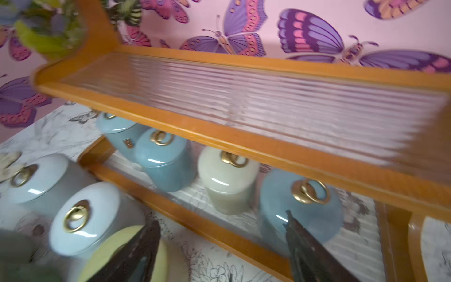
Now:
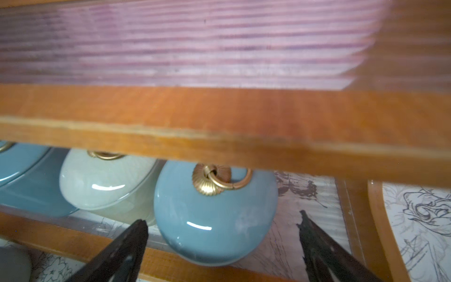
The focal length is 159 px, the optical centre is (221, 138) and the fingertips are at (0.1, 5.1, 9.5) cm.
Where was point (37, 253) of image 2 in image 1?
[147, 210]
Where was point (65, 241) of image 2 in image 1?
[172, 208]
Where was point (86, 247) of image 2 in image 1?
[186, 217]
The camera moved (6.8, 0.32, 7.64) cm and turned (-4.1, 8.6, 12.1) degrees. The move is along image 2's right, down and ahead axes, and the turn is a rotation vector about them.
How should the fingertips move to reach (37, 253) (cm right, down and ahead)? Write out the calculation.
Same point in image 1: (147, 210)
Lens distortion: small
Without the rotation = (147, 210) rotated by (4.1, -8.6, -12.1) degrees = (136, 219)
Shift in x = 136 - 37 = 99 px
Pixels from centre = 136 - 221 = -85 px
Depth = (focal length * move right - pixels from centre * move ahead) / shift = (159 * 6.8 - (-85) * 7.64) / 99 = (1081.2 - (-649.4)) / 99 = 1730.6 / 99 = 17.5 cm
Right of the camera: about -20.4 cm
Down from the camera: about 11.9 cm
Offset = (right, down, depth) - fingertips = (-20.4, 11.9, 17.5) - (0.1, 5.1, 9.5) = (-20.5, 6.8, 8.0) cm
Between the fingers? no
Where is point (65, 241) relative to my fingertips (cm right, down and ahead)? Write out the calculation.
Same point in image 1: (172, 208)
Lens distortion: small
Without the rotation = (172, 208) rotated by (4.1, -8.6, -12.1) degrees = (162, 209)
Shift in x = 162 - 65 = 97 px
Pixels from centre = 162 - 221 = -59 px
Depth = (focal length * move right - pixels from centre * move ahead) / shift = (159 * 6.8 - (-59) * 7.64) / 97 = (1081.2 - (-450.76)) / 97 = 1531.96 / 97 = 15.8 cm
Right of the camera: about -15.6 cm
Down from the camera: about 9.6 cm
Offset = (right, down, depth) - fingertips = (-15.6, 9.6, 15.8) - (0.1, 5.1, 9.5) = (-15.7, 4.5, 6.3) cm
Between the fingers? no
